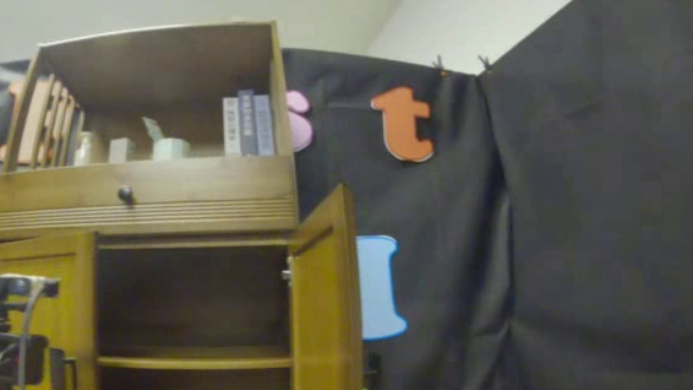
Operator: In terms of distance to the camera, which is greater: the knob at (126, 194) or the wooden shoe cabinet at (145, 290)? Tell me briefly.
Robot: Probably the wooden shoe cabinet.
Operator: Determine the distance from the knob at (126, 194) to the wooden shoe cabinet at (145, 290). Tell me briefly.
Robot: It's about 0.337 meters.
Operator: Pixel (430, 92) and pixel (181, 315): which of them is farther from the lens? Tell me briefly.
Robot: Pixel (430, 92), it's more distant.
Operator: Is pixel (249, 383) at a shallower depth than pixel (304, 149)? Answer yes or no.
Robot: yes
